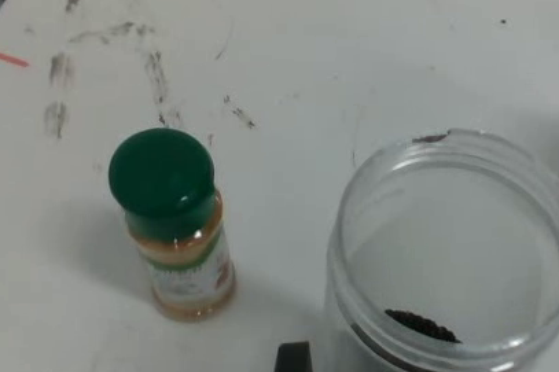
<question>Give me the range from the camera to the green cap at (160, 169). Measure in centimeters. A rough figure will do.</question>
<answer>29 cm</answer>
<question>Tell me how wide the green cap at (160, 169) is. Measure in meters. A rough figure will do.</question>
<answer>0.03 m</answer>
